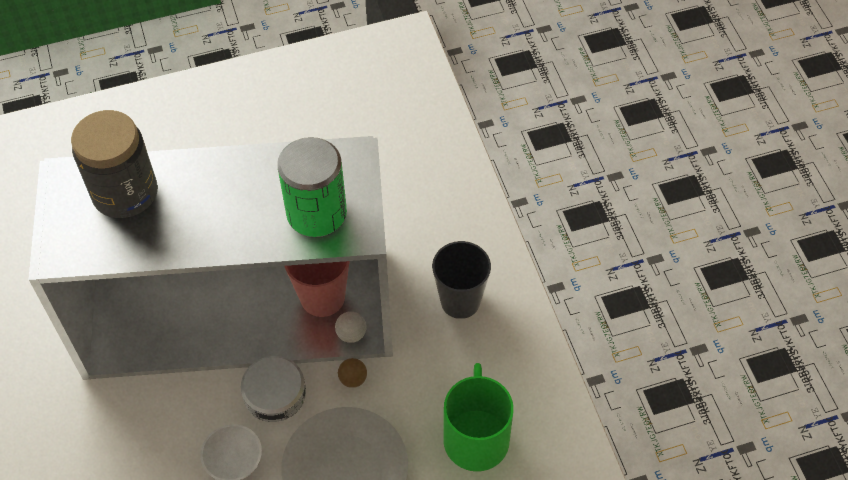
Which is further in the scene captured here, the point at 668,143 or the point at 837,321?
the point at 668,143

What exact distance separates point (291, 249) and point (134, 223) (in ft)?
0.646

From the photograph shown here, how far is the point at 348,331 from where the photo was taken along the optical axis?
172.5cm

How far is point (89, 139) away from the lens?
1470 mm

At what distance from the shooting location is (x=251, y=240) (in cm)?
153.7

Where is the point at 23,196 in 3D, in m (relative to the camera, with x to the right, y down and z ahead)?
(-0.598, -0.065, 1.903)

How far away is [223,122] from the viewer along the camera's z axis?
1.973 metres

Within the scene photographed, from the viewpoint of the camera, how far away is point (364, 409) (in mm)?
1700

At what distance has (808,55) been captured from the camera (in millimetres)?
3233

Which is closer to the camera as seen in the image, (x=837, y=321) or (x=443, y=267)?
(x=443, y=267)

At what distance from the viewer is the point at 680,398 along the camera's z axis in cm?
273.5

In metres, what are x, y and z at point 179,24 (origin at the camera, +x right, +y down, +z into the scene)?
(-0.634, -0.559, 3.305)

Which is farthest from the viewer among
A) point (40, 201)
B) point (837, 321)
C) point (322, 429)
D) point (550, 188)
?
point (550, 188)

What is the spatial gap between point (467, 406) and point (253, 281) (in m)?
0.360

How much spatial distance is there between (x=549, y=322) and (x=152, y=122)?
693 millimetres

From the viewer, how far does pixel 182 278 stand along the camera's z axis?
5.949ft

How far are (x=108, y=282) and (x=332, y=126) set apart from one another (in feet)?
1.368
